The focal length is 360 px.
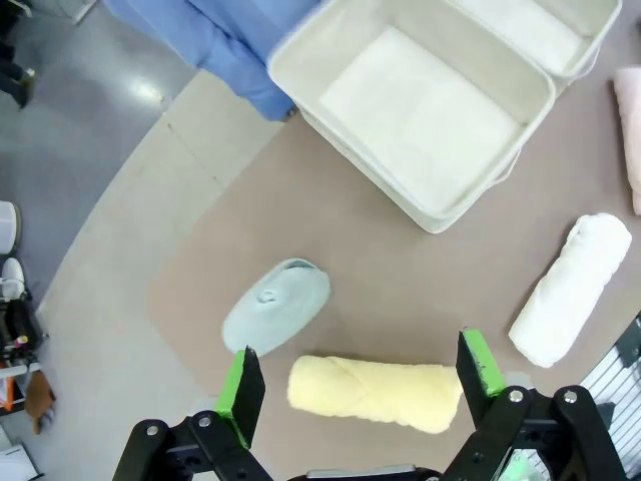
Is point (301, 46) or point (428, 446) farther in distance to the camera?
point (428, 446)

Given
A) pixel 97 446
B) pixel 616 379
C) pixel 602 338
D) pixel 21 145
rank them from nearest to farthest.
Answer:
1. pixel 602 338
2. pixel 616 379
3. pixel 97 446
4. pixel 21 145

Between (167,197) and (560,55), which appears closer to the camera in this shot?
(560,55)

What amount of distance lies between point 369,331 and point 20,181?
284.8cm

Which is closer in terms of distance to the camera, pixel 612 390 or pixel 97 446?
pixel 612 390

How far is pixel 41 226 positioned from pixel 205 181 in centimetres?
141.5

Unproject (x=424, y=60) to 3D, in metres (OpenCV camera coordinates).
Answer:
(0.156, -0.275, 0.478)

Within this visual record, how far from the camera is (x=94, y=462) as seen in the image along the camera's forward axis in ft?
5.83

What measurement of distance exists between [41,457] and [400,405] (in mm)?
3270

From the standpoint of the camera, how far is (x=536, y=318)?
387 millimetres

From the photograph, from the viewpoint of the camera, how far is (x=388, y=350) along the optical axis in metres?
0.50

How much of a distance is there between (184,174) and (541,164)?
1492 mm

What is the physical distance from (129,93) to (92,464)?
237.9cm

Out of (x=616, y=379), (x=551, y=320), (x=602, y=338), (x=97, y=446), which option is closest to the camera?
(x=551, y=320)

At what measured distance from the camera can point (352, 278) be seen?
20.10 inches

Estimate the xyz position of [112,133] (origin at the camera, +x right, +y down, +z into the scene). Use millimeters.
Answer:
(-1164, -629, 1753)

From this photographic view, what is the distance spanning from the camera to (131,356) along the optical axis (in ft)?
5.44

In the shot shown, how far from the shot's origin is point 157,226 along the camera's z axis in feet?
5.30

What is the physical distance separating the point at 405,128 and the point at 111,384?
6.575 feet

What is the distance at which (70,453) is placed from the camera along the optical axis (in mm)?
1851

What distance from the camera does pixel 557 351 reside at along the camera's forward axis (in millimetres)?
371

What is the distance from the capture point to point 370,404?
42.2 cm

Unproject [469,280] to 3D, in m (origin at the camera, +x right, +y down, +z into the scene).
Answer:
(0.206, 0.048, 0.468)
